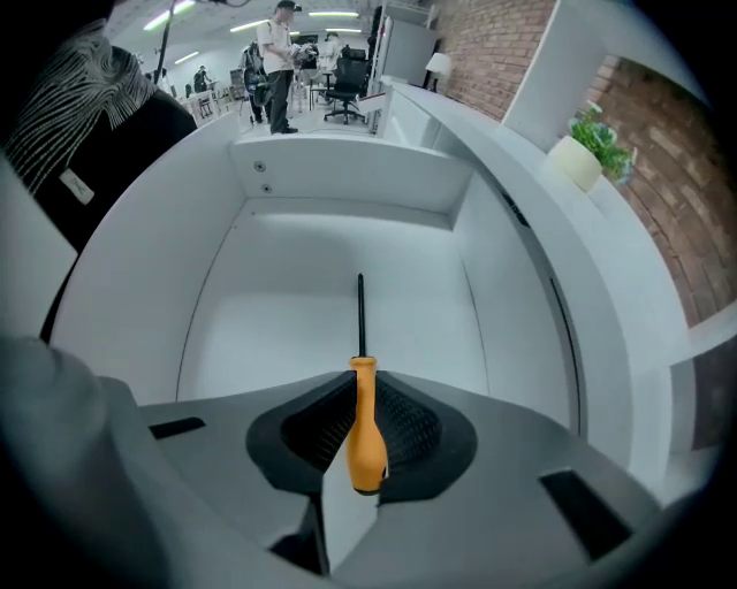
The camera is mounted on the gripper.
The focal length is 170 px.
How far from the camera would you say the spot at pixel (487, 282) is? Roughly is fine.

151 millimeters from the camera.

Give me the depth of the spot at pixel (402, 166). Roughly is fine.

The depth is 170 millimeters.

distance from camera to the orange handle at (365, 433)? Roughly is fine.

It's 104 millimeters away.

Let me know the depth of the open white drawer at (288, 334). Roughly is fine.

139 millimeters from the camera.

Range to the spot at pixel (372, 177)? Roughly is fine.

Its depth is about 183 millimeters.

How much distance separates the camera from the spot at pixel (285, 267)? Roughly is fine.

That's 164 millimeters.

